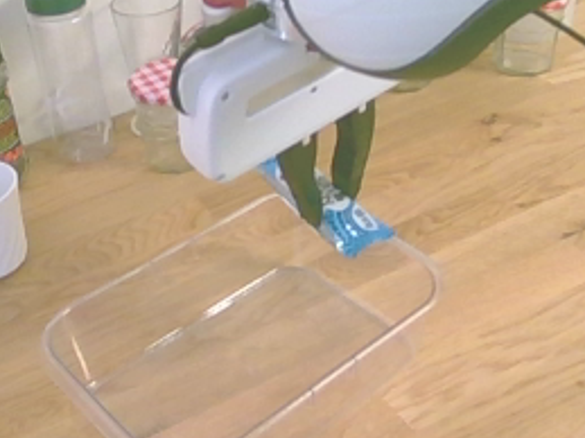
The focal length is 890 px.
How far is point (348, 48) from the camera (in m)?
0.351
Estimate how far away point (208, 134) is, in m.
0.500
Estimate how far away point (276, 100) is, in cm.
51.4
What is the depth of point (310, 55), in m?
0.509
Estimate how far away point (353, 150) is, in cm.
60.0
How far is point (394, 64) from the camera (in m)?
0.350
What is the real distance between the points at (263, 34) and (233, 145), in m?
0.065
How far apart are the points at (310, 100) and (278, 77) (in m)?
0.033
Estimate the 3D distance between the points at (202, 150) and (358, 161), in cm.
14.2
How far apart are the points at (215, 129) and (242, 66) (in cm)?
3.9
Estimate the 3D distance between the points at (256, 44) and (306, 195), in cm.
15.2
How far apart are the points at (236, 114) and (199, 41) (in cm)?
4.9
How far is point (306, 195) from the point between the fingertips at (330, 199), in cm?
3.0
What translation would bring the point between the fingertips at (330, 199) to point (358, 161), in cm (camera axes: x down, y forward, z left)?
-2.6, -2.7, -1.6
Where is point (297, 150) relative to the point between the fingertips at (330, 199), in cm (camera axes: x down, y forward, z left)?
-3.1, -6.8, 2.9
